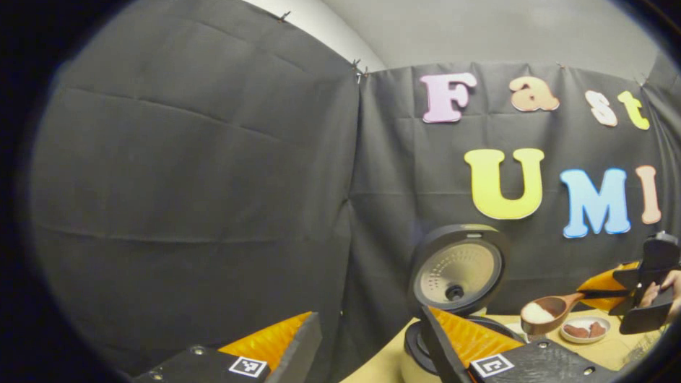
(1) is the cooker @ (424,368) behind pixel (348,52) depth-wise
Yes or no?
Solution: no
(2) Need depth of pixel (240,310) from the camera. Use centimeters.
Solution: About 61.1 centimeters.
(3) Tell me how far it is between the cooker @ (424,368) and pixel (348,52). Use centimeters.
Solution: Roughly 286.4 centimeters in a straight line.
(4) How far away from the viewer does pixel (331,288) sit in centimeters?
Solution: Roughly 95.7 centimeters from the viewpoint.
